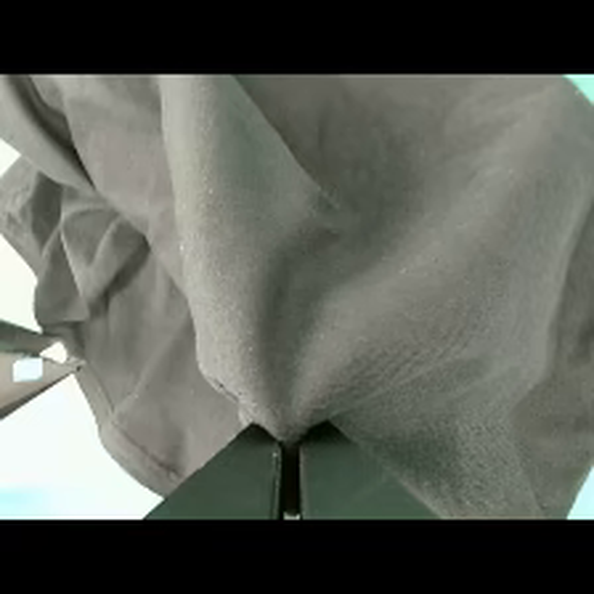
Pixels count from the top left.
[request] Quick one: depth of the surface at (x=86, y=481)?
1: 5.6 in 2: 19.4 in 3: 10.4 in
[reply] 2: 19.4 in
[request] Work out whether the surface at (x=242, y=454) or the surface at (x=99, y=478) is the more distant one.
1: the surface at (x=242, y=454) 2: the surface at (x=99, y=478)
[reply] 2: the surface at (x=99, y=478)
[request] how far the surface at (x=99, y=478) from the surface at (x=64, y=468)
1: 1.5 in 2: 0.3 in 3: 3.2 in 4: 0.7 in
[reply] 1: 1.5 in
